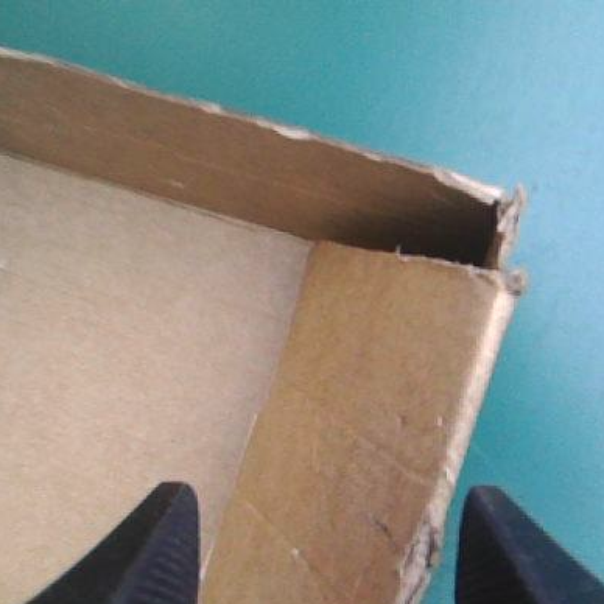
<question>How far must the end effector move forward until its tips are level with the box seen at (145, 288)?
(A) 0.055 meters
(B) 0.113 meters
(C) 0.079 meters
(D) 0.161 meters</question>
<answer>D</answer>
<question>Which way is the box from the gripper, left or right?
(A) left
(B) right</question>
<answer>A</answer>
